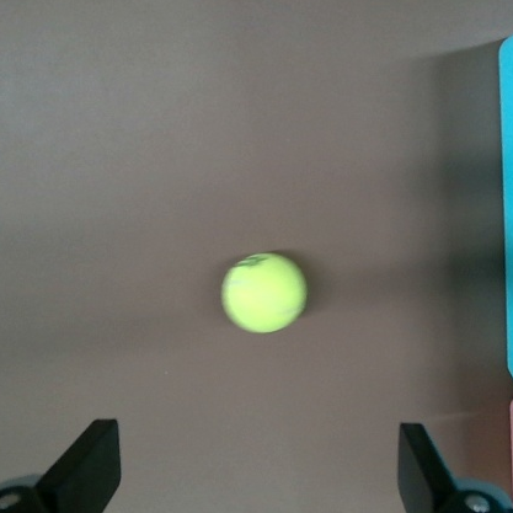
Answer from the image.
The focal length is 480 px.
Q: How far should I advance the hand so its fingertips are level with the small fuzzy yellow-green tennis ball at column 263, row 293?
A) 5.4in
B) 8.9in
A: B
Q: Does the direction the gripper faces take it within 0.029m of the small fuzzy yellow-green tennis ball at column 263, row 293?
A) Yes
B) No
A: A
